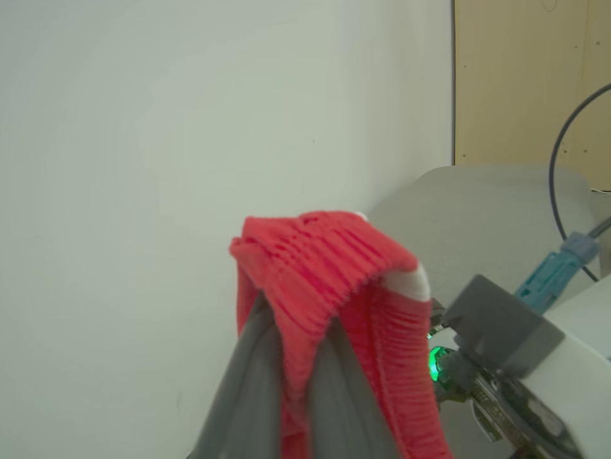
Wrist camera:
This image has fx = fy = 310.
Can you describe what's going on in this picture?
A gripper with dark fingers is holding a piece of red, ribbed fabric with a bit of white on it. Behind it is a pale, plain surface, with robot-like equipment, a glowing green light and a cable on the right. A tan panel is visible in the upper right corner.
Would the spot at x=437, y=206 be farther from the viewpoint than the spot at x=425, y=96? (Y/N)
N
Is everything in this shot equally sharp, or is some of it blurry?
The gripper fingers up close are blurry.
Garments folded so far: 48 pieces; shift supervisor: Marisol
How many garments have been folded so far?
So far, 48 pieces have been folded.
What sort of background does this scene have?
It is mostly a plain, pale surface, with a tan panel at the upper right.
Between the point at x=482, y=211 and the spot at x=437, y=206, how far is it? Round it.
14 cm
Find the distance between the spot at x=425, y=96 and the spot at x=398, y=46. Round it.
36 cm
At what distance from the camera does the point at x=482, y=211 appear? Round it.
83 cm
